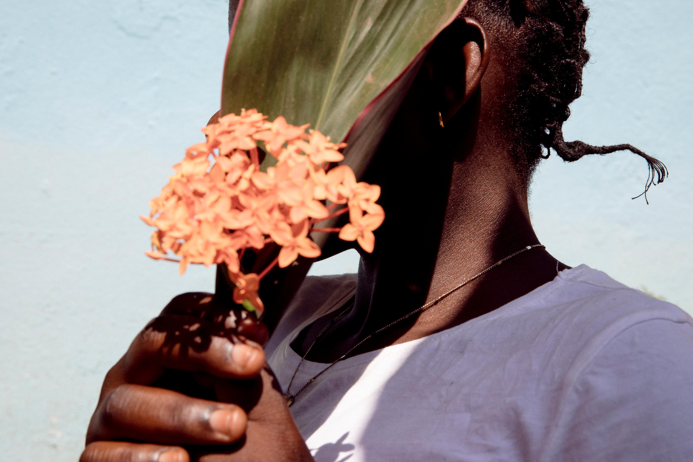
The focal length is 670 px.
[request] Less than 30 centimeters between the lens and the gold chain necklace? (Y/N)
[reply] N
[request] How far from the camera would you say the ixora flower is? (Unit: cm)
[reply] 26 centimeters
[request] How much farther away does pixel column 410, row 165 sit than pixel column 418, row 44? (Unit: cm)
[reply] 10 centimeters
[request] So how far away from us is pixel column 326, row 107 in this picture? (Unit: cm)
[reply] 31 centimeters
